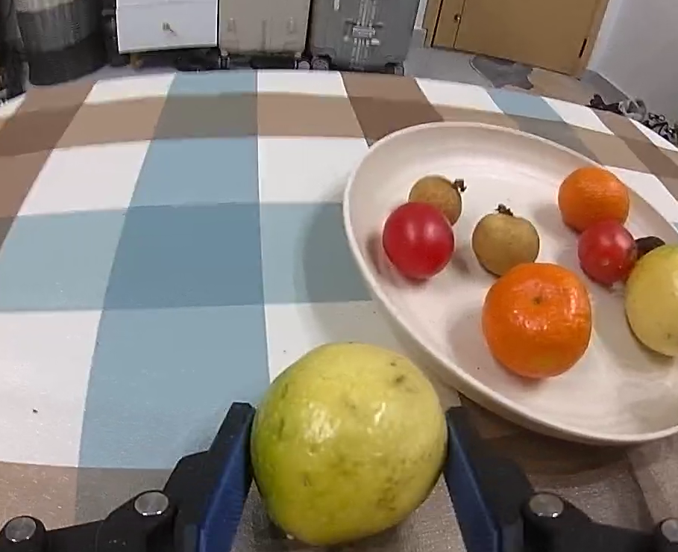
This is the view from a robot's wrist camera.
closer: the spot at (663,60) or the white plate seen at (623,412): the white plate seen at (623,412)
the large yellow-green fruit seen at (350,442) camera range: 91 mm
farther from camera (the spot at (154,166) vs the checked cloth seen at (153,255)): the spot at (154,166)
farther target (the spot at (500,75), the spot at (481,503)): the spot at (500,75)
